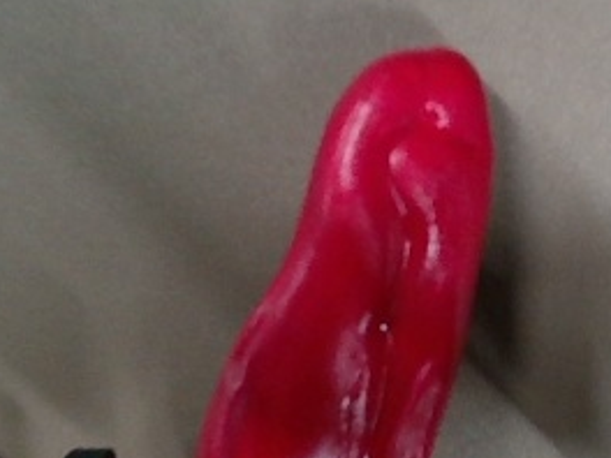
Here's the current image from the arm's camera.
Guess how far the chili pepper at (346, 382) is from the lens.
13.3 cm
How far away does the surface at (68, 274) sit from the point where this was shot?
17.3 cm
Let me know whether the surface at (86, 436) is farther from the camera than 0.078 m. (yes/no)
yes
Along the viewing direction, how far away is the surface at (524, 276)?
15.3 cm
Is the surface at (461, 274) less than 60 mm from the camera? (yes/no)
no
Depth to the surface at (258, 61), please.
15.6 cm
